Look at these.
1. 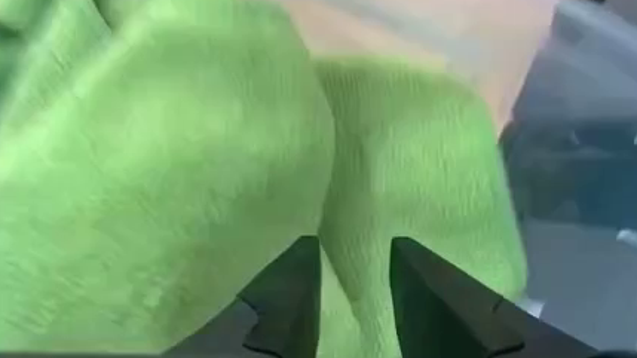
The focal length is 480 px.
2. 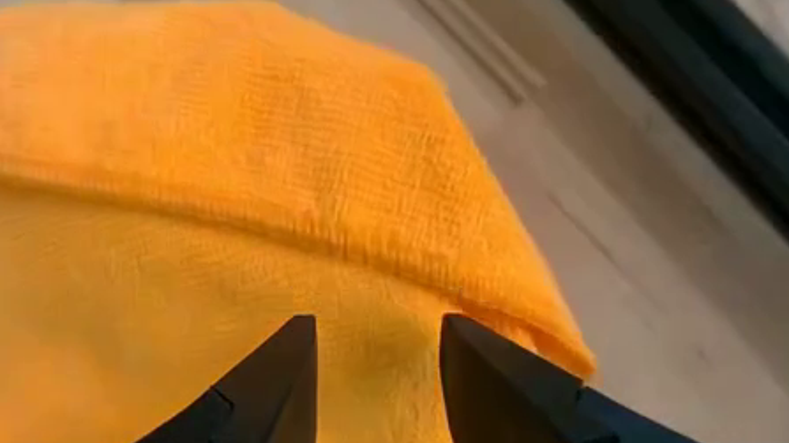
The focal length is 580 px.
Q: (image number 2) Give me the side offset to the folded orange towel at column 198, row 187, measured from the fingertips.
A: 38 mm left.
